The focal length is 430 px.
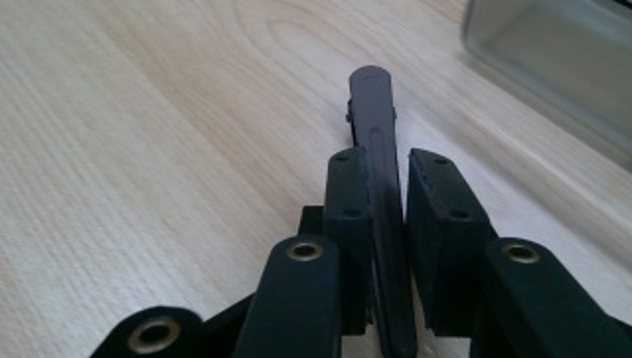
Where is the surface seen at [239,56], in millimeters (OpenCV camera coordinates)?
(-26, -42, 148)

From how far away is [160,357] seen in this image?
5.6cm

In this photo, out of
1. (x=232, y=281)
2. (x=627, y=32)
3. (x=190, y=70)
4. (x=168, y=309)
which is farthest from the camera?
(x=190, y=70)

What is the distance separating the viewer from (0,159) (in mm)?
137

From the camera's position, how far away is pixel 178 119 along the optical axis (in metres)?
0.137

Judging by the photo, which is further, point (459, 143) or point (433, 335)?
point (459, 143)

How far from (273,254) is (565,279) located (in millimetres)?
44

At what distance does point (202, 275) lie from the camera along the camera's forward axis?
0.363ft

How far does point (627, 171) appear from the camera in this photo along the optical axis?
0.112 metres

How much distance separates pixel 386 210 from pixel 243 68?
7.8 cm

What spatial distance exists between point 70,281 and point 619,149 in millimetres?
149

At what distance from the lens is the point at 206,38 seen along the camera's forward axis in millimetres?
155

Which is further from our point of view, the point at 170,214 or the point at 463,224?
the point at 170,214

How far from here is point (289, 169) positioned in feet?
0.405

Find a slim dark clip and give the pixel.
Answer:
[376, 101]

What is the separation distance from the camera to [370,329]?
3.37 inches

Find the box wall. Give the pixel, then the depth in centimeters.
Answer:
(605, 60), 9.3 centimeters

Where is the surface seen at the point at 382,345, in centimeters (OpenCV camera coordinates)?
(1.4, 3.5, 9.0)

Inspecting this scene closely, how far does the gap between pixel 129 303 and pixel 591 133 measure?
131 mm
